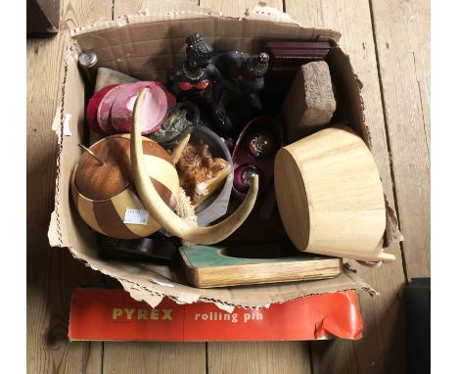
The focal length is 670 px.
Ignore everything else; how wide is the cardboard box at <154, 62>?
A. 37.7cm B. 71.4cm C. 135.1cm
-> A.
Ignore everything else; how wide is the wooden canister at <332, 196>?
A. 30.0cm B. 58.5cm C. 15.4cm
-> C.
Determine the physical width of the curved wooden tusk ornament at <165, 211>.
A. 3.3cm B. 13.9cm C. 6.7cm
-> B.
